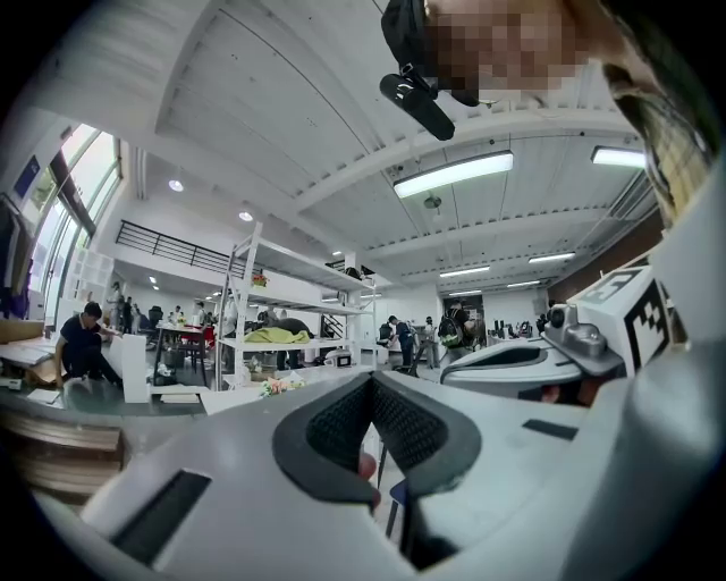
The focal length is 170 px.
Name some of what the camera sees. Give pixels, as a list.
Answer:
- white shelving rack (284, 306)

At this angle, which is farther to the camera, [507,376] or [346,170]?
[346,170]

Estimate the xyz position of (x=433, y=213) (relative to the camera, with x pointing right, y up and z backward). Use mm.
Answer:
(1068, 1215, -2433)

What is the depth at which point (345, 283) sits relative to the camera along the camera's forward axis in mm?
2482

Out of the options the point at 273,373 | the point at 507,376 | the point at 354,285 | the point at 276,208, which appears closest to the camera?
the point at 507,376

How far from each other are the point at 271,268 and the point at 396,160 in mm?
1796

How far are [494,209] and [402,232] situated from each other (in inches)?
61.95

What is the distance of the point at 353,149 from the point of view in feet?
4.803

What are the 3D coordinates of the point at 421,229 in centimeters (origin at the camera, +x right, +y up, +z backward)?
(99.6, 110.3, -286.5)

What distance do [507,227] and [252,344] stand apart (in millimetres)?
3784

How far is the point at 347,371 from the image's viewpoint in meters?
2.110

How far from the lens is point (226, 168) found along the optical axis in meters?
1.361

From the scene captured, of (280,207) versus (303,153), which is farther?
(280,207)

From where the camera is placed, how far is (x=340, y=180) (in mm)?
1694

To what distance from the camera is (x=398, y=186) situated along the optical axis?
5.123ft

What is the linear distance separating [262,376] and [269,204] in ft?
6.472

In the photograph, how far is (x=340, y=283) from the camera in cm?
249.0

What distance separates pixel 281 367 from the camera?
2.783m
